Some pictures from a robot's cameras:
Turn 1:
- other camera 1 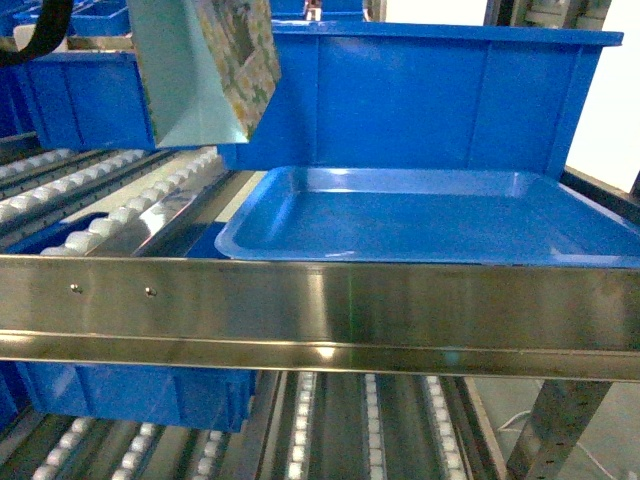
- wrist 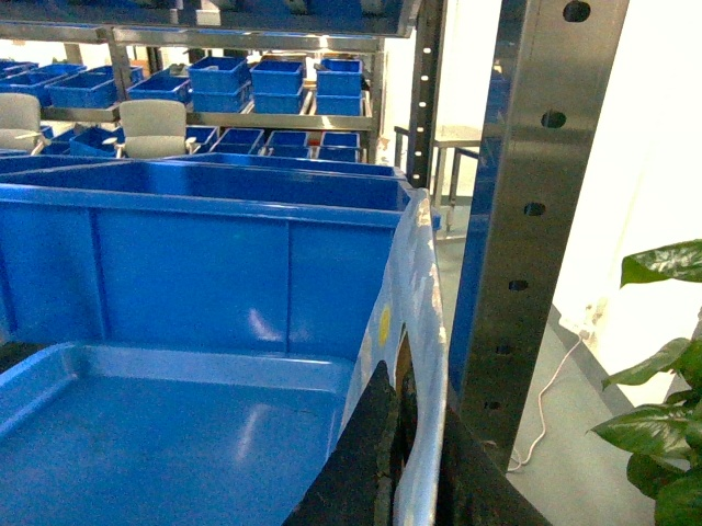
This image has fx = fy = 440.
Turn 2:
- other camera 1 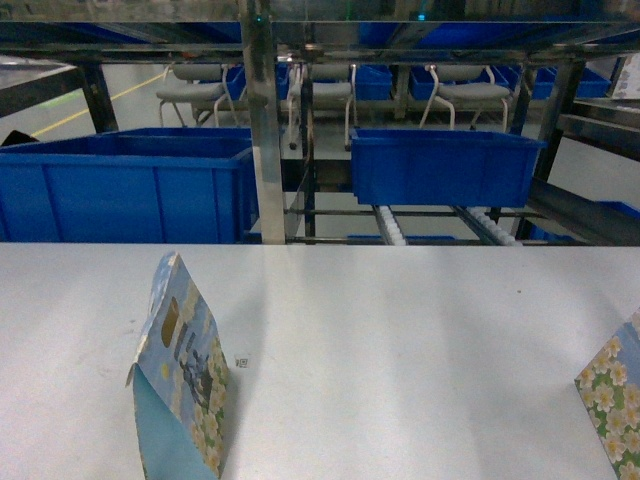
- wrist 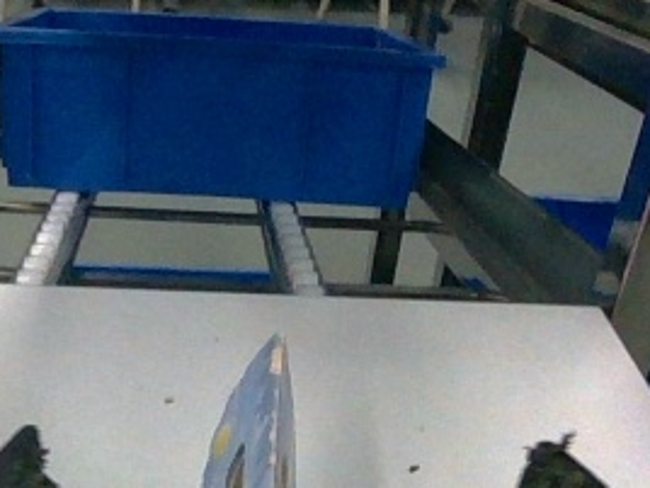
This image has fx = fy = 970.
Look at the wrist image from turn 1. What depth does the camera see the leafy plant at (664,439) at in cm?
90.2 centimeters

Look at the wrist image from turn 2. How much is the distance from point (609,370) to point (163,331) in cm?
26.1 centimeters

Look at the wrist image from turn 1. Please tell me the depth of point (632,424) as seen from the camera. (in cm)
95.3 centimeters

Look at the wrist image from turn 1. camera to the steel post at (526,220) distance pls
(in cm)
25.4 centimeters

